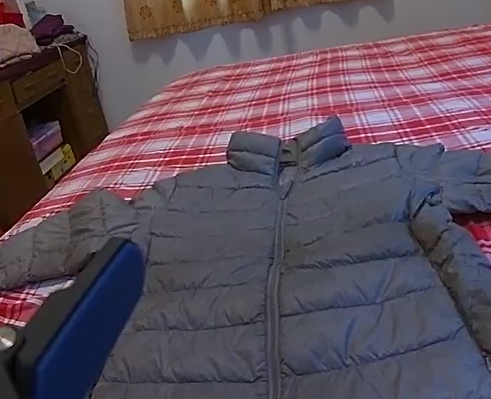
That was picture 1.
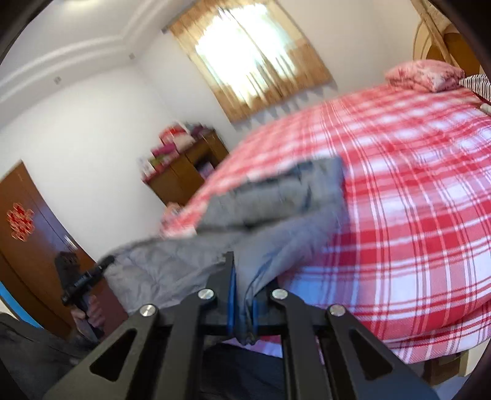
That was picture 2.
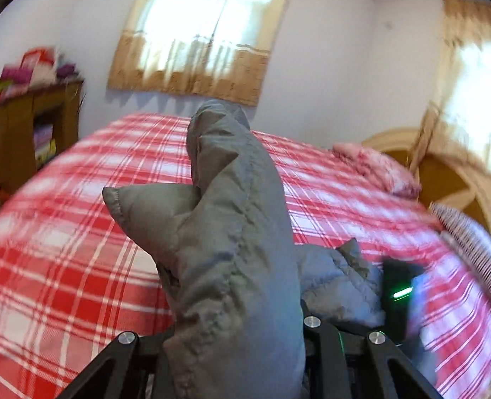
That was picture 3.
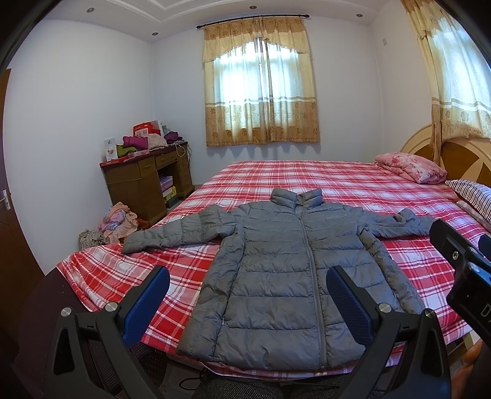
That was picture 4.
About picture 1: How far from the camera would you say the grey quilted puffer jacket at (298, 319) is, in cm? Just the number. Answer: 41.0
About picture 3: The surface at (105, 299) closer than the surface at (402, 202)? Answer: Yep
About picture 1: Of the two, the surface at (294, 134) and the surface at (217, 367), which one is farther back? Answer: surface at (294, 134)
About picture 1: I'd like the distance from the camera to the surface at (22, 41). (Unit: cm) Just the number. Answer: 197.3
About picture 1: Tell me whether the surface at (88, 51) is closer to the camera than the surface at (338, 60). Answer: Nope
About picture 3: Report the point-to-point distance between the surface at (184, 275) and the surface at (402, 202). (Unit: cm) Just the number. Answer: 117.1
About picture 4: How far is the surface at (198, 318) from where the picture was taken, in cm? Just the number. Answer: 28.7
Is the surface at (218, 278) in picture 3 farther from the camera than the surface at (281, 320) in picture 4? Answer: Nope
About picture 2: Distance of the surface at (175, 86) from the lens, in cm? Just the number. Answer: 224.9
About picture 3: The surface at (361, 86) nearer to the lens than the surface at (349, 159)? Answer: Nope
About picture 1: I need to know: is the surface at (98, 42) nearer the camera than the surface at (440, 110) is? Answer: Nope
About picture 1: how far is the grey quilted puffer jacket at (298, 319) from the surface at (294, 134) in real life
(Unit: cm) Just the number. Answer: 49.9
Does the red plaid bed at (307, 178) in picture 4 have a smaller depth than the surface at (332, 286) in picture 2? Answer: Nope
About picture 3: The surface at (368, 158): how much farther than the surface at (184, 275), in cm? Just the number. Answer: 101.3
